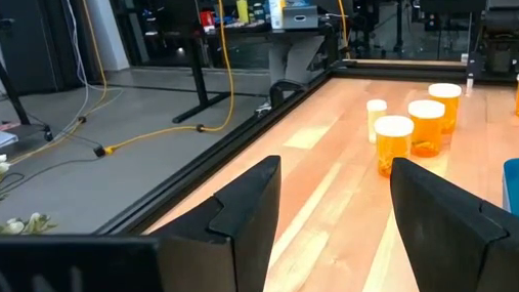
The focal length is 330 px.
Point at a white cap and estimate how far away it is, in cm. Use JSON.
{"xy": [426, 109], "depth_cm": 42.8}
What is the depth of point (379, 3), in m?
3.112
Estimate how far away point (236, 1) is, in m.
2.428
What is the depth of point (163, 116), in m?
3.114
